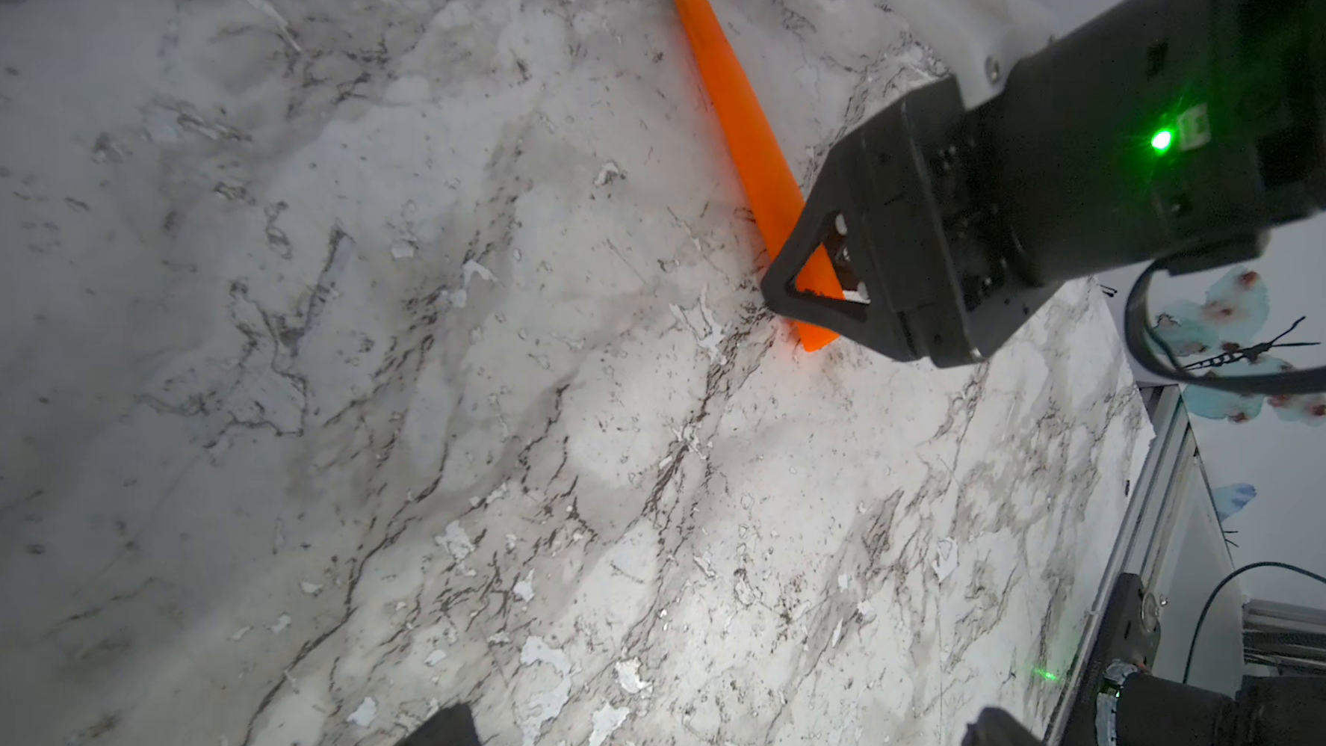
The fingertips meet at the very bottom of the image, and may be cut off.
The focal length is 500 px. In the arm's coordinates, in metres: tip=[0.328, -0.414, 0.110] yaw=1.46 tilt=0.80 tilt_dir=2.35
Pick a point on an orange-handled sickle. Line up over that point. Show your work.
Orange-handled sickle: at (707, 41)
Going straight down, the gripper lands at: (563, 630)
Offset right in the image ≈ 0.048 m
Offset up in the image ≈ 0.221 m
Image right, in the arm's axes = (cos(yaw), sin(yaw)) = (cos(1.46), sin(1.46)) = (0.111, 0.994)
Image up, in the arm's axes = (-sin(yaw), cos(yaw)) = (-0.994, 0.111)
Move = offset right * image right + offset up * image up = 0.048 * (0.111, 0.994) + 0.221 * (-0.994, 0.111) = (-0.214, 0.072) m
Target = tip + move = (0.328, -0.414) + (-0.214, 0.072) = (0.114, -0.342) m
Distance to move = sqrt((-0.214)^2 + 0.072^2) = 0.226 m
Lined up before moving (within 0.02 m)? 0.226 >= 0.02, so no
